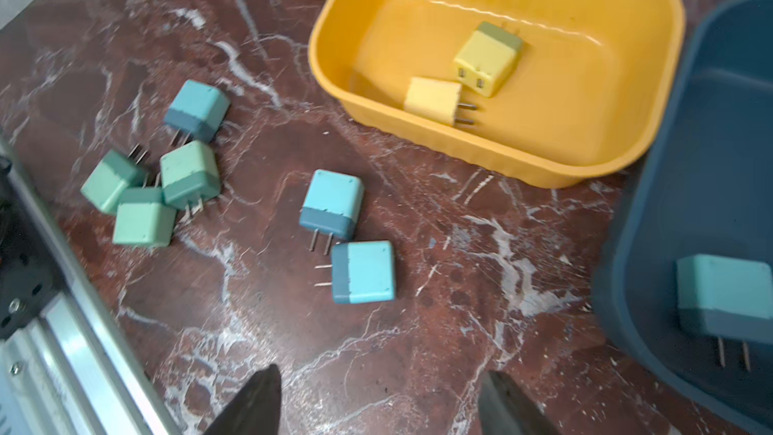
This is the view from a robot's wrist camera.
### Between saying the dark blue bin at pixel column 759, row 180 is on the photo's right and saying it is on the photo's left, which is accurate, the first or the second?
the first

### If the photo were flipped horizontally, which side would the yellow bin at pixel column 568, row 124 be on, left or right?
left

